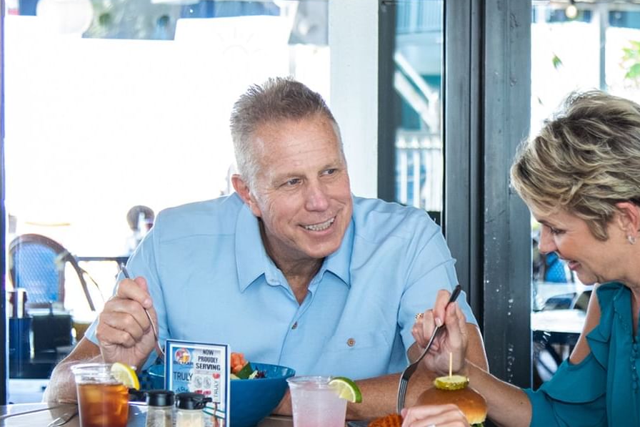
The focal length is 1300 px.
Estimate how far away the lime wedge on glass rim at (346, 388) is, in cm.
188.9
